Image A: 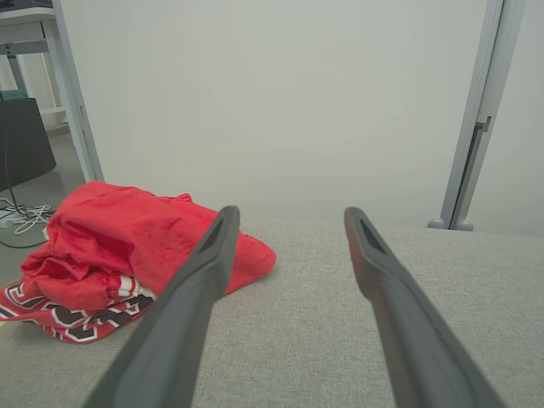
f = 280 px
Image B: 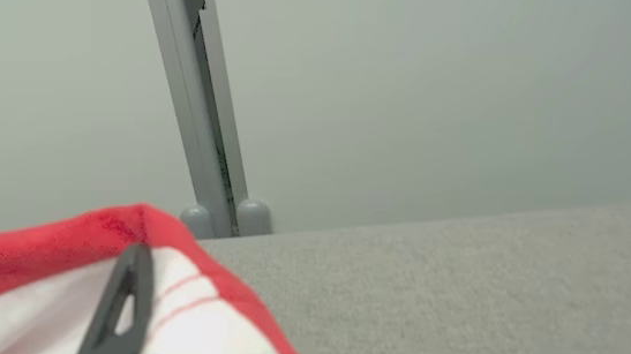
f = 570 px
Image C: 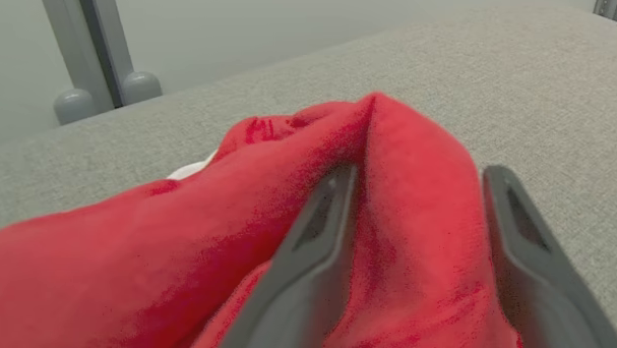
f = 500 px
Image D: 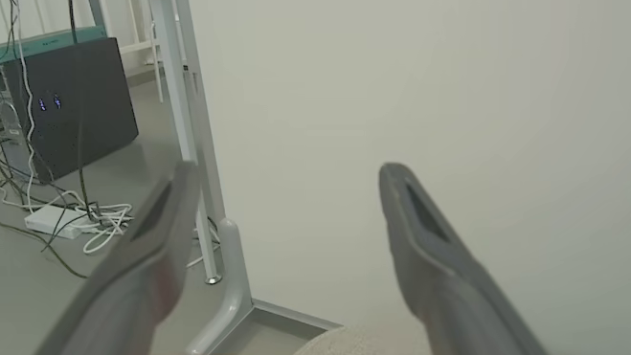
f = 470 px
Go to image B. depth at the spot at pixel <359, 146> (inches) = 25.3
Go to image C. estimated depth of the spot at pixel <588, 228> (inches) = 8.9
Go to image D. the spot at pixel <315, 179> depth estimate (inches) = 28.7
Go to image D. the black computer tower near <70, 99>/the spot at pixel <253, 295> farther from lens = black computer tower near <70, 99>
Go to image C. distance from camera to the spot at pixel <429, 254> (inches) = 3.7
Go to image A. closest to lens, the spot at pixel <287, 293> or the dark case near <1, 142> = spot at pixel <287, 293>
